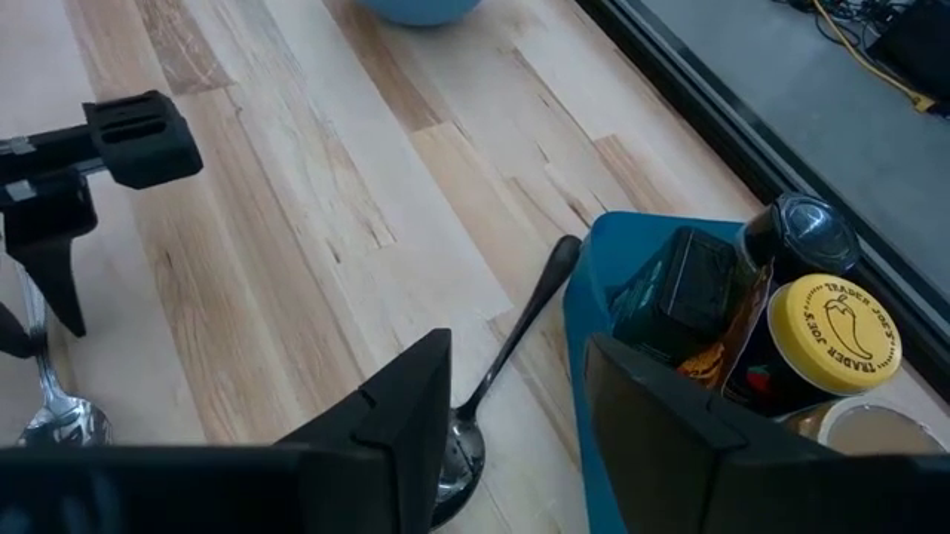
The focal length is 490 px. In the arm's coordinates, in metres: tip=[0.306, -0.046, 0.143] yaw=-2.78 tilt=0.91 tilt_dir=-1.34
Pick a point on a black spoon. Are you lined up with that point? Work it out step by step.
Black spoon: pixel (463, 462)
Where the gripper would land if it went straight down: (444, 465)
Error right in the picture ≈ 0.007 m
Error up in the picture ≈ -0.002 m
Picture right, in the arm's axes = (cos(yaw), sin(yaw)) = (cos(-2.78), sin(-2.78)) = (-0.935, -0.354)
Picture up, in the arm's axes = (-sin(yaw), cos(yaw)) = (0.354, -0.935)
Move = error right × picture right + error up × picture up = 0.007 × (-0.935, -0.354) + (-0.002) × (0.354, -0.935) = (-0.007, -0.001) m
New position = tip + move = (0.306, -0.046) + (-0.007, -0.001) = (0.299, -0.047) m
Distance to move = √((-0.007)² + (-0.001)²) = 0.007 m
Lined up (within 0.02 m)? 0.007 < 0.02, so yes
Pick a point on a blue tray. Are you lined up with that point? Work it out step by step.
Blue tray: pixel (628, 236)
Where the gripper would land if it went straight down: (444, 465)
Error right in the picture ≈ 0.091 m
Error up in the picture ≈ 0.112 m
Picture right, in the arm's axes = (cos(yaw), sin(yaw)) = (cos(-2.78), sin(-2.78)) = (-0.935, -0.354)
Picture up, in the arm's axes = (-sin(yaw), cos(yaw)) = (0.354, -0.935)
Move = error right × picture right + error up × picture up = 0.091 × (-0.935, -0.354) + 0.112 × (0.354, -0.935) = (-0.045, -0.137) m
New position = tip + move = (0.306, -0.046) + (-0.045, -0.137) = (0.261, -0.183) m
Distance to move = √((-0.045)² + (-0.137)²) = 0.144 m
Lined up (within 0.02 m)? 0.144 ≥ 0.02, so no
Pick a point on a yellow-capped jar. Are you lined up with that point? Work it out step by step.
Yellow-capped jar: pixel (823, 349)
Where the gripper would land if it went straight down: (444, 465)
Error right in the picture ≈ 0.134 m
Error up in the picture ≈ 0.029 m
Picture right, in the arm's axes = (cos(yaw), sin(yaw)) = (cos(-2.78), sin(-2.78)) = (-0.935, -0.354)
Picture up, in the arm's axes = (-sin(yaw), cos(yaw)) = (0.354, -0.935)
Move = error right × picture right + error up × picture up = 0.134 × (-0.935, -0.354) + 0.029 × (0.354, -0.935) = (-0.115, -0.075) m
New position = tip + move = (0.306, -0.046) + (-0.115, -0.075) = (0.191, -0.121) m
Distance to move = √((-0.115)² + (-0.075)²) = 0.137 m
Lined up (within 0.02 m)? 0.137 ≥ 0.02, so no
